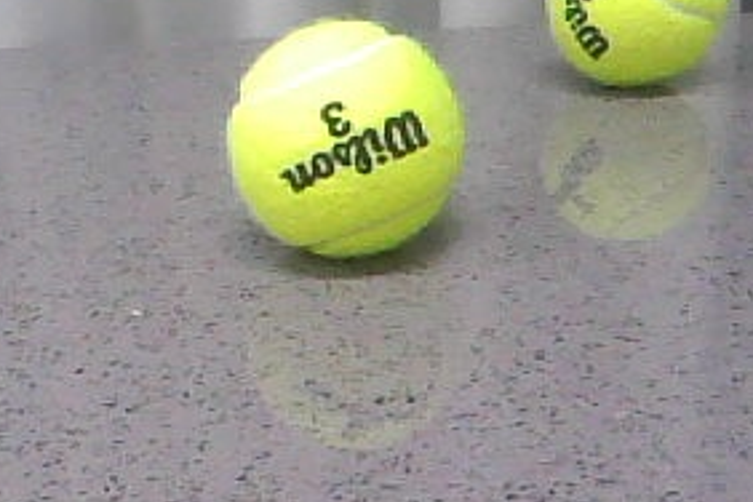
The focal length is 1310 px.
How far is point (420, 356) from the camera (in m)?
0.320
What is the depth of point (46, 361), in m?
0.327
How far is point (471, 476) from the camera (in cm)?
27.1
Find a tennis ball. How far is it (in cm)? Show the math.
Location: (343, 121)
Edge pixels: (308, 250), (383, 27)
Apparent span = sqrt((383 - 308)^2 + (250 - 27)^2) = 235 px
True span ≈ 6.2 cm
Depth = focal length * true span / apparent span = 1310 * 6.2 / 235 = 34.6 cm
